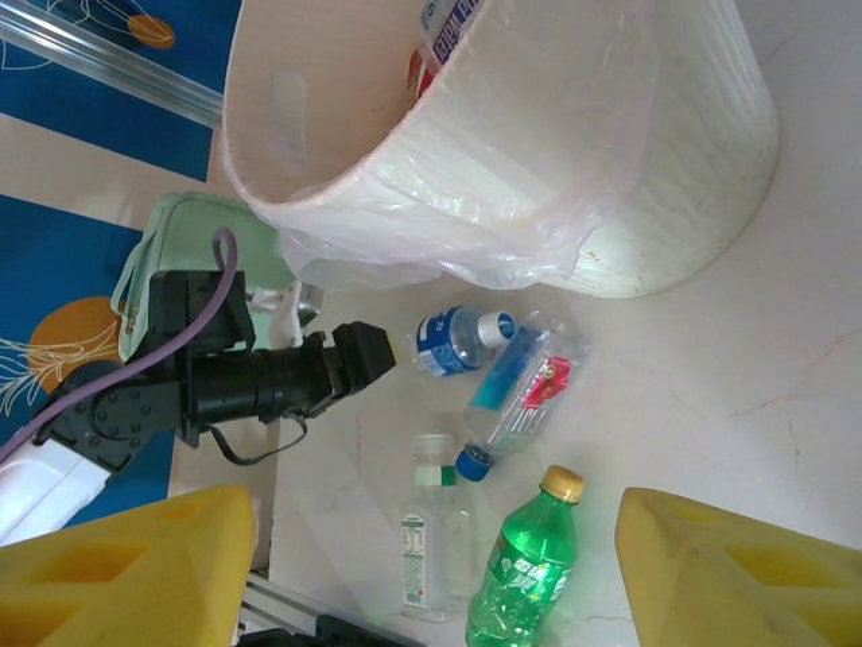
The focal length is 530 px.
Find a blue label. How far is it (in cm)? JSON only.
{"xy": [438, 345], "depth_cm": 50.3}
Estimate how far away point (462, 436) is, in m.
0.535
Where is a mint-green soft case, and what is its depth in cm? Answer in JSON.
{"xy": [174, 228], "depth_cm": 64.4}
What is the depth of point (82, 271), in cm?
70.9
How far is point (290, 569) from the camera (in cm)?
71.7
